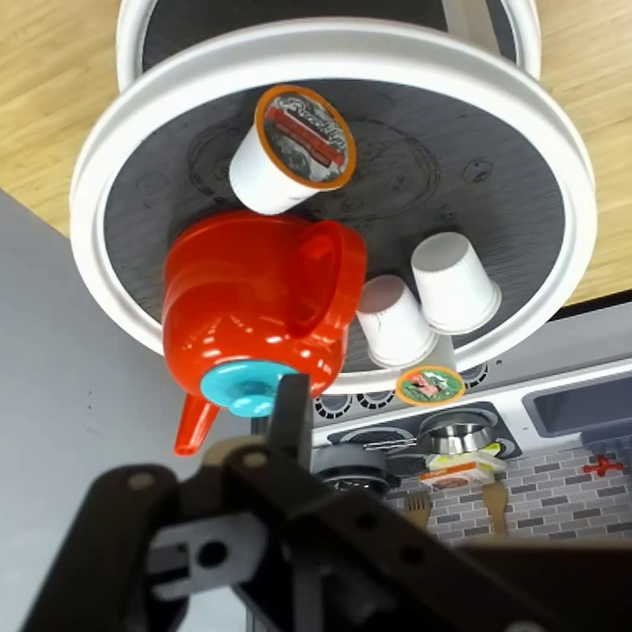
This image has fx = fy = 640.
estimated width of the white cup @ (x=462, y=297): 1.6 inches
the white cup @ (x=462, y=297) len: 2.4 inches
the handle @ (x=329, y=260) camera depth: 12.4 inches
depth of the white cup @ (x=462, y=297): 14.3 inches
